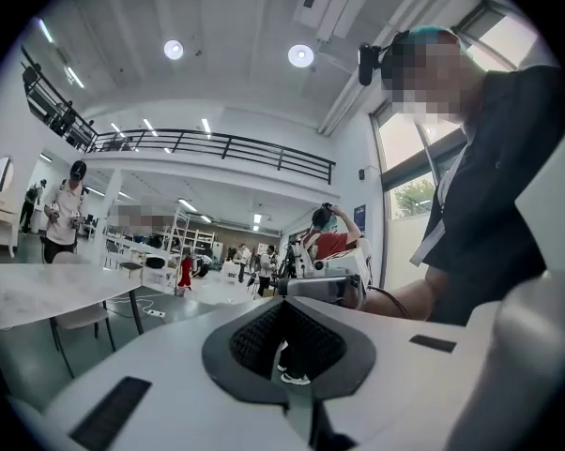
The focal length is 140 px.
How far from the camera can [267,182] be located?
8.998 feet

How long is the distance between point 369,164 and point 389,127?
1.049m

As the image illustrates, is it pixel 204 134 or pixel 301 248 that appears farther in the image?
pixel 204 134

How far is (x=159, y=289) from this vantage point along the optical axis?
220.5 cm

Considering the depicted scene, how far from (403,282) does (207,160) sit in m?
3.879

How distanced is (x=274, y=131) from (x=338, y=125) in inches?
68.22

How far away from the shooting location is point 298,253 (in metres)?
1.085

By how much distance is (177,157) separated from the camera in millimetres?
2358

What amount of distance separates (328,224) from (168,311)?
96.00 inches

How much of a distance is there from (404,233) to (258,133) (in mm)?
3718

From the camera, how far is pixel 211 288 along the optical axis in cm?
377.3

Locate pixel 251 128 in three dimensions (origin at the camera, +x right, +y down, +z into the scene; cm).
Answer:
(-77.7, -248.9, 319.6)

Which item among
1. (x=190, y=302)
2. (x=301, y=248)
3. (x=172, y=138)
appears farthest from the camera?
(x=172, y=138)

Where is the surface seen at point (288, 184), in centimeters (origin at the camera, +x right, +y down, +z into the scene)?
(12.5, -84.4, 282.5)

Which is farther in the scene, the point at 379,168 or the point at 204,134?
the point at 204,134

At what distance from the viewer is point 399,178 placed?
5.858 feet

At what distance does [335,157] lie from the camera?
132.25 inches

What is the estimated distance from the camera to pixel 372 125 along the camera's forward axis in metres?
2.426

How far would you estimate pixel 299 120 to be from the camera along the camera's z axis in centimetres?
348.7

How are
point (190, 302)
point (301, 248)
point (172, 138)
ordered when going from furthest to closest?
1. point (172, 138)
2. point (190, 302)
3. point (301, 248)

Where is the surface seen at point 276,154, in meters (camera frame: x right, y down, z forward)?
(-0.142, -1.689, 3.146)

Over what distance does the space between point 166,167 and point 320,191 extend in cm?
330.2

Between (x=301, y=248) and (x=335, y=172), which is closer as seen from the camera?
(x=301, y=248)
